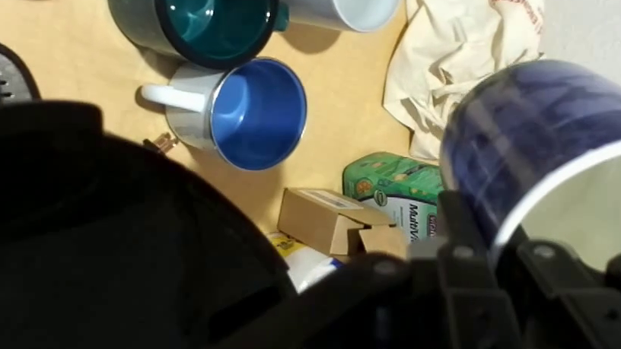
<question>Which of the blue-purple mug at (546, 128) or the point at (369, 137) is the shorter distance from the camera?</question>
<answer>the blue-purple mug at (546, 128)</answer>
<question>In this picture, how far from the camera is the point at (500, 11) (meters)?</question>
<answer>0.767 m</answer>
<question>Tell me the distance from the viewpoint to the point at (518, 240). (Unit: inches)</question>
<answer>5.2 in</answer>
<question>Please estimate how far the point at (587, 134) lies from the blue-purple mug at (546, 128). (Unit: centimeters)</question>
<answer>1.2 cm</answer>
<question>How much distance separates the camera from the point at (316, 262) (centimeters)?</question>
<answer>62.2 cm</answer>
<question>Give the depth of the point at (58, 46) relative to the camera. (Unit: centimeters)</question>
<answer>45.8 cm</answer>
